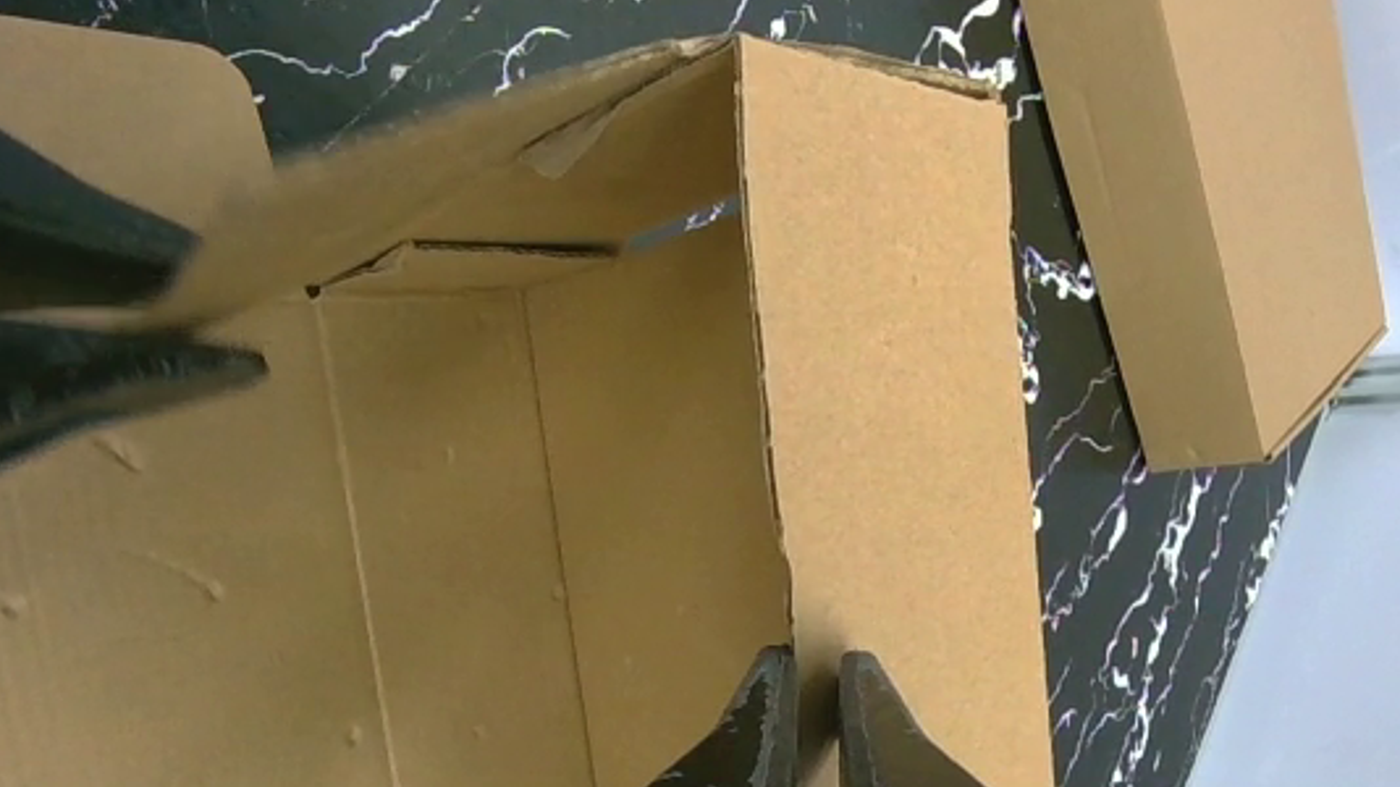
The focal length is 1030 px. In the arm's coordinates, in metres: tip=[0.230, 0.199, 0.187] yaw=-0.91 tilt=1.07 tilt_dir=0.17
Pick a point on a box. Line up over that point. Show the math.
Box: pixel (1181, 19)
Spot straight below the gripper: (816, 674)
Gap right in the image: about 0.303 m
Gap up in the image: about 0.245 m
Image right, in the arm's axes = (cos(yaw), sin(yaw)) = (cos(-0.91), sin(-0.91)) = (0.614, -0.790)
Image up, in the arm's axes = (-sin(yaw), cos(yaw)) = (0.790, 0.614)
Move = gap right * image right + gap up * image up = 0.303 * (0.614, -0.790) + 0.245 * (0.790, 0.614) = (0.380, -0.089) m
Target = tip + move = (0.230, 0.199) + (0.380, -0.089) = (0.610, 0.110) m
Distance to move = sqrt(0.380^2 + (-0.089)^2) = 0.390 m
Already lined up (within 0.02 m)? 0.390 >= 0.02, so no
